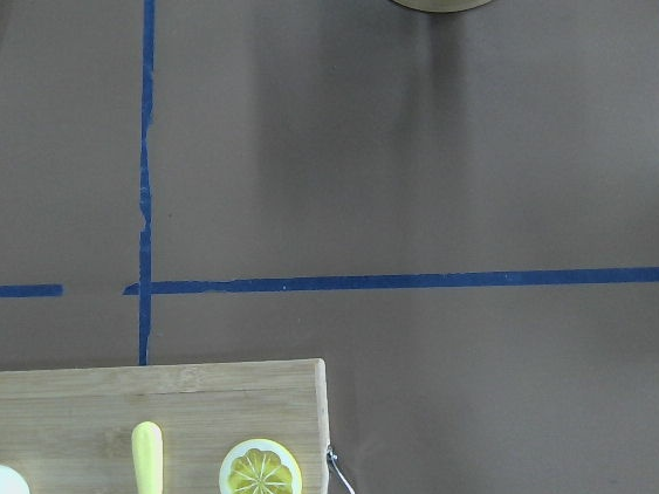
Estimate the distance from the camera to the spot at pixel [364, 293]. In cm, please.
40 centimetres
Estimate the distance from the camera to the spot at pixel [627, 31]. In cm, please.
38 centimetres
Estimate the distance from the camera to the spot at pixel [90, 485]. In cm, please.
41 centimetres
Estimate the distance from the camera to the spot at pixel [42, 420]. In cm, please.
42 centimetres
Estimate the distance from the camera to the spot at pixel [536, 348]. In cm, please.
38 centimetres
